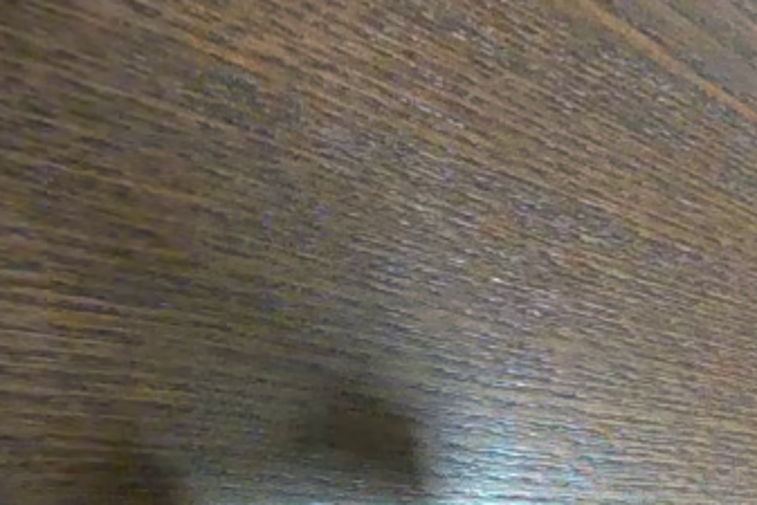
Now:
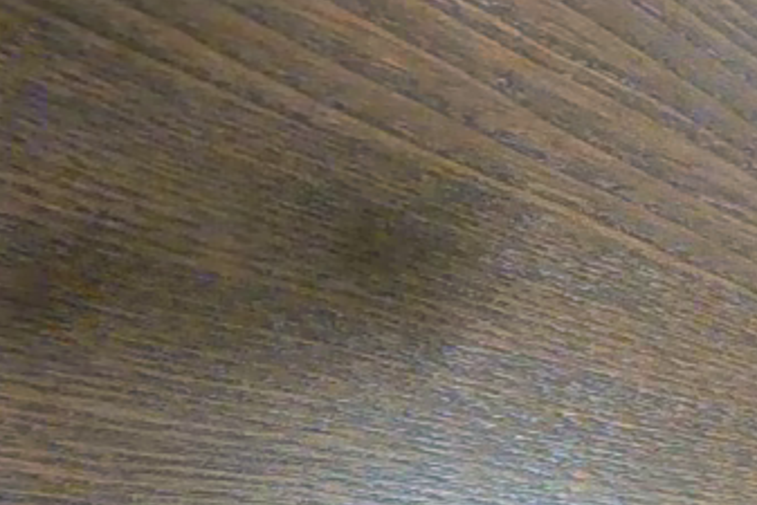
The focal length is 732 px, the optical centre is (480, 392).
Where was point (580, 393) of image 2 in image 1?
[570, 230]
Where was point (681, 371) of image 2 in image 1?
[687, 213]
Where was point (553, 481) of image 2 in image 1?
[535, 338]
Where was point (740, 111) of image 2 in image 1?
out of view
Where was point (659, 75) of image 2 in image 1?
out of view
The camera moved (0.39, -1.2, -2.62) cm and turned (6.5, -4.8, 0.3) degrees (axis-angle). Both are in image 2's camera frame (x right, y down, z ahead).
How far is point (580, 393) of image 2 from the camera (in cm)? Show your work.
In image 1: (570, 230)
Lens distortion: small
Without the rotation = (570, 230) rotated by (-6.5, 4.8, -0.3) degrees = (630, 313)
Disparity in y = 313 - 393 = -80 px
Pixels from centre = 313 - 392 = -79 px
Depth = (focal length × move down - pixels from centre × move ahead) / disparity = (732 × (-1.2) - (-79) × (-2.62)) / (-80) = (-878.4 - 206.98) / (-80) = -1085.38 / (-80) = 13.6 cm
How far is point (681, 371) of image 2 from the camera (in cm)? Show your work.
In image 1: (687, 213)
Lens distortion: small
Without the rotation = (687, 213) rotated by (-6.5, 4.8, -0.3) degrees = (749, 294)
Disparity in y = 294 - 371 = -77 px
Pixels from centre = 294 - 392 = -98 px
Depth = (focal length × move down - pixels from centre × move ahead) / disparity = (732 × (-1.2) - (-98) × (-2.62)) / (-77) = (-878.4 - 256.76) / (-77) = -1135.16 / (-77) = 14.7 cm
